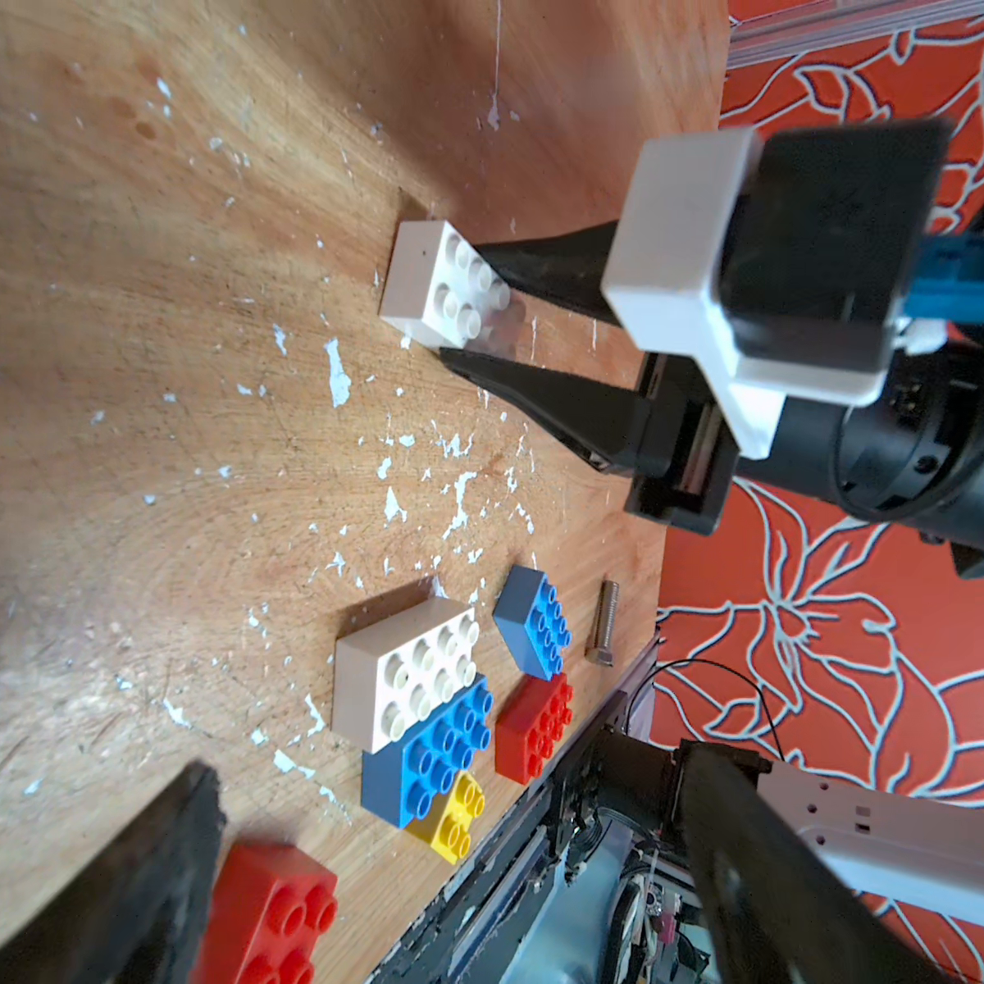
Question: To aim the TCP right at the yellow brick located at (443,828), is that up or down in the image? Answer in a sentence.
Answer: Aiming the end effector at the yellow brick located at (443,828) requires, in the camera image, a move down.

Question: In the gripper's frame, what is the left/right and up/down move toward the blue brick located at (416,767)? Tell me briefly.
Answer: Move the gripper 0.6 cm left and 8.7 cm down.

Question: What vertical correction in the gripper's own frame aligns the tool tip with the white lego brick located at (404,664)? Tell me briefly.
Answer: Shift 4.9 cm down.

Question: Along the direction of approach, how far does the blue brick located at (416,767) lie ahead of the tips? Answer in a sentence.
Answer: Counting only the direction the gripper points, the blue brick located at (416,767) is ahead of the jaw tips by 6.9 cm.

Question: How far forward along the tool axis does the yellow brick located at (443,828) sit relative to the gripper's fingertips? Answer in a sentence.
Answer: The gripper's remaining advance to be level with the yellow brick located at (443,828) is 7.9 cm.

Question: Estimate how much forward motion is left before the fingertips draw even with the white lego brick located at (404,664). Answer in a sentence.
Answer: To be level with the white lego brick located at (404,664), the gripper must still advance 7.7 cm.

